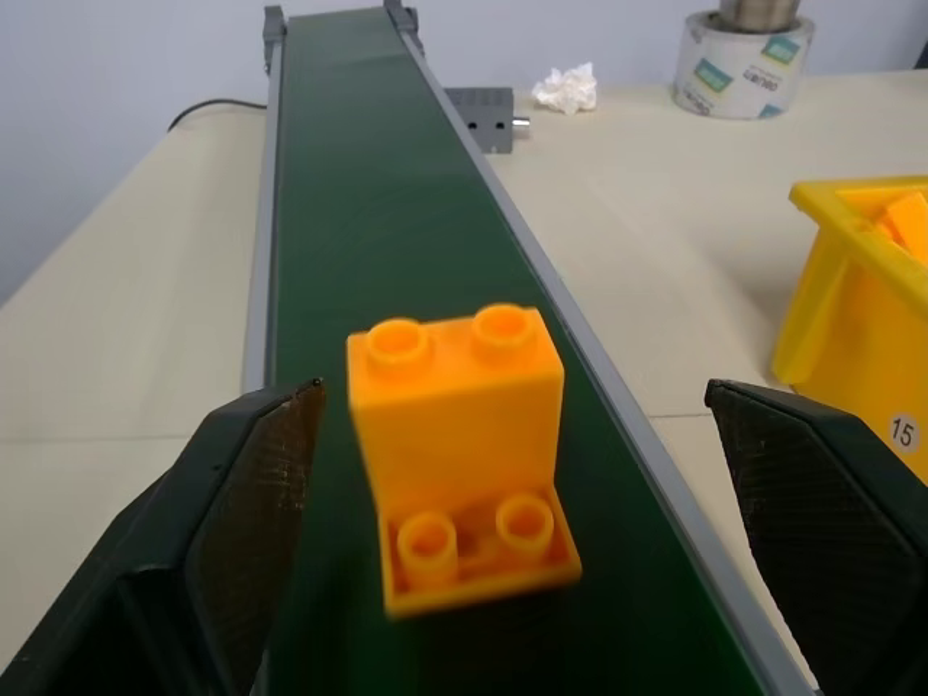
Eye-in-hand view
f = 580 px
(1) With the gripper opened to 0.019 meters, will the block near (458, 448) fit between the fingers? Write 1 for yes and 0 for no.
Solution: 0
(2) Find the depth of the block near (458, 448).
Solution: ~0.097 meters
